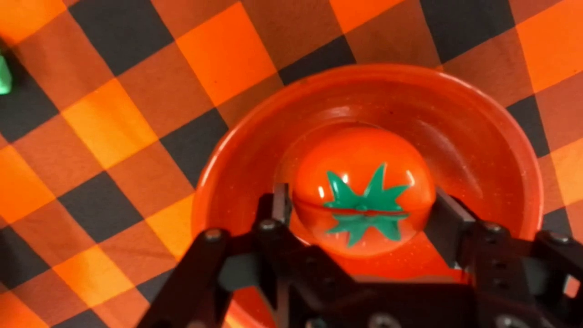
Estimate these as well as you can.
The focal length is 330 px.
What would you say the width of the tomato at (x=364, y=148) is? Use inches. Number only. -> 2.4
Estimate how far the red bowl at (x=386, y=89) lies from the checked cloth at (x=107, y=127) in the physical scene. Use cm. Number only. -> 15.8
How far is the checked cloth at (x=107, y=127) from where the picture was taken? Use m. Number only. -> 0.195
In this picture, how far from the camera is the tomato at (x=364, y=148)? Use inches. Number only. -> 5.6
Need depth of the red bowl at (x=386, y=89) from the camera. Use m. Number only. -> 0.142
